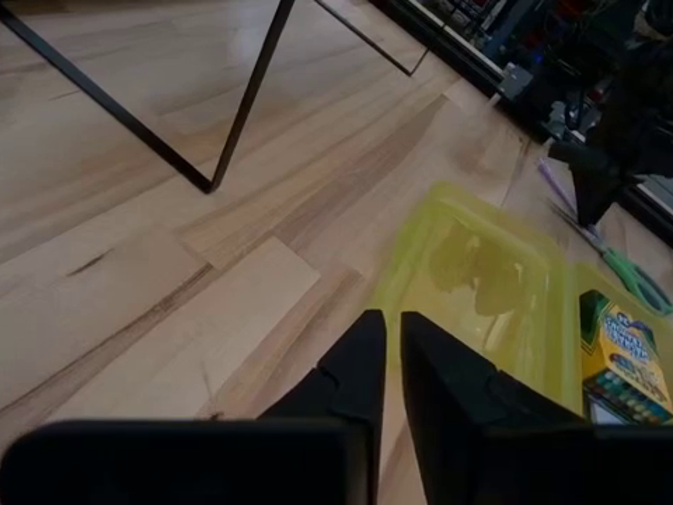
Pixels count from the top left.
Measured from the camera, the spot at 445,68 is 69.9 cm away.
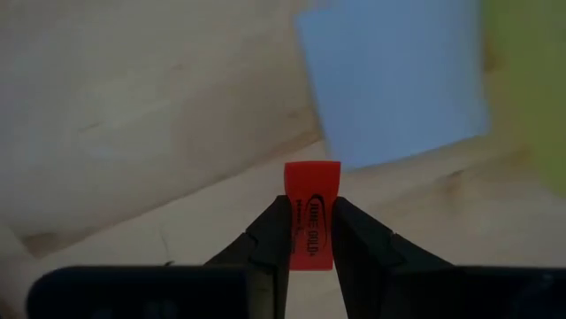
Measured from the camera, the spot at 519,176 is 15.3 cm away.
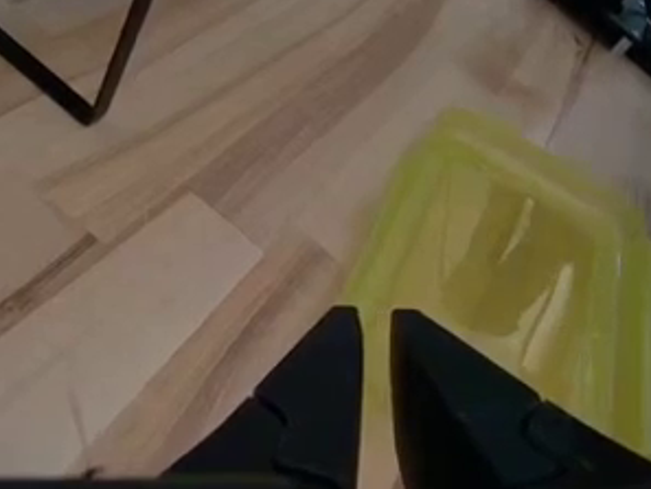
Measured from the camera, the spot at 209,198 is 30.7 cm away.
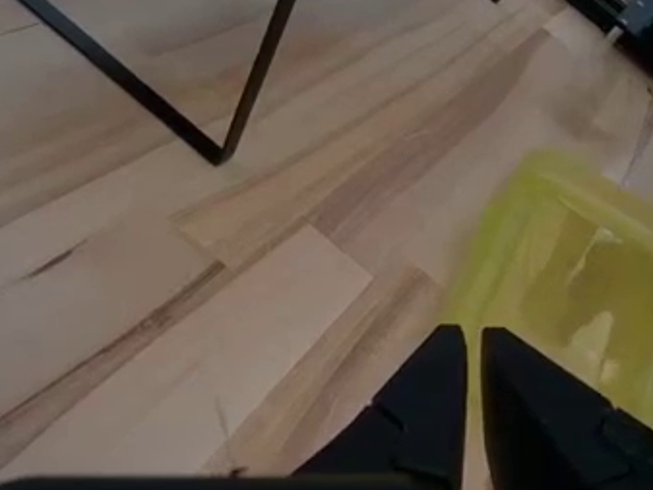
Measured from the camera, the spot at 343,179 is 34.1 cm away.
